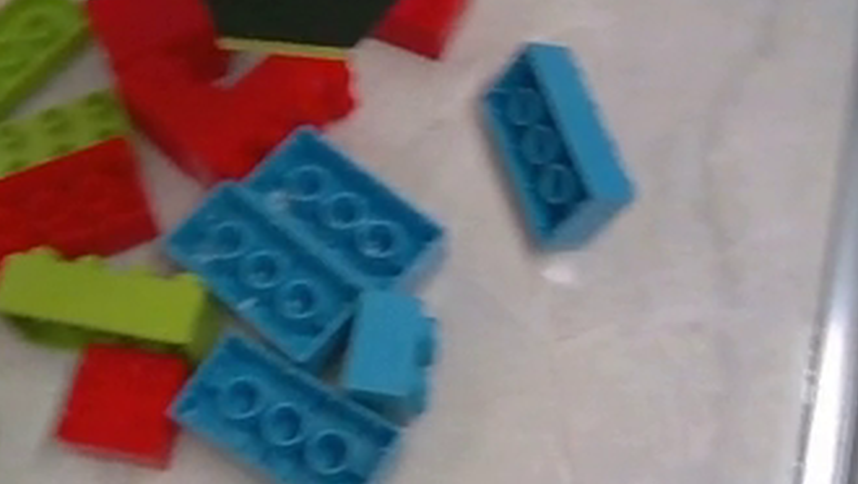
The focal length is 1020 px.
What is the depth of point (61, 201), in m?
0.34
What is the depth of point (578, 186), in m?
0.33
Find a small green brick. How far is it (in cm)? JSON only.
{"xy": [3, 61], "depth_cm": 37.7}
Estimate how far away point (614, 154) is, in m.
0.34
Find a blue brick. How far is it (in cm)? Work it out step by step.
Pixel: (557, 157)
Edges: (513, 61), (593, 236)
Size in the image = √((593 − 513)² + (236 − 61)²) = 192 px
True size ≈ 6.9 cm
Depth = focal length × true size ÷ size in the image = 1020 × 6.9 ÷ 192 = 36.7 cm
